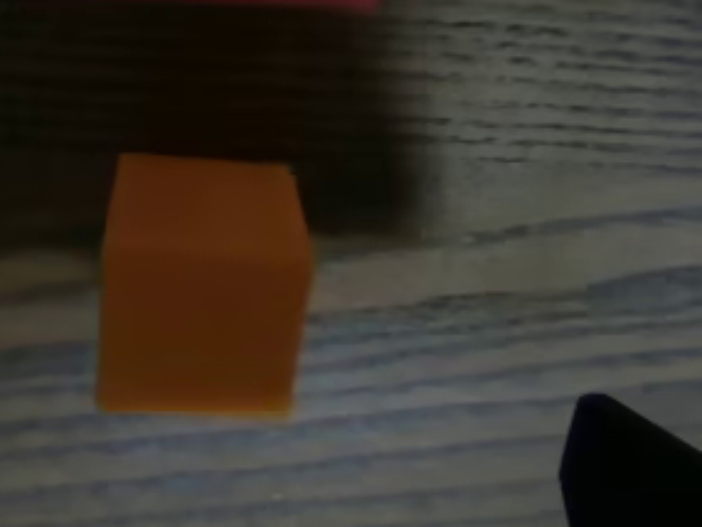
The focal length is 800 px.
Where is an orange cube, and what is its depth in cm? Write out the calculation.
Pixel: (205, 230)
Edge pixels: (200, 412), (212, 161)
Size in the image = √((212 - 200)² + (412 - 161)²) = 251 px
Real size ≈ 3.4 cm
Depth = focal length × real size / size in the image = 800 × 3.4 / 251 = 10.8 cm
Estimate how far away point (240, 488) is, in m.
0.143
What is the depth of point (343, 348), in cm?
13.2
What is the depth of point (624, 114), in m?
0.119
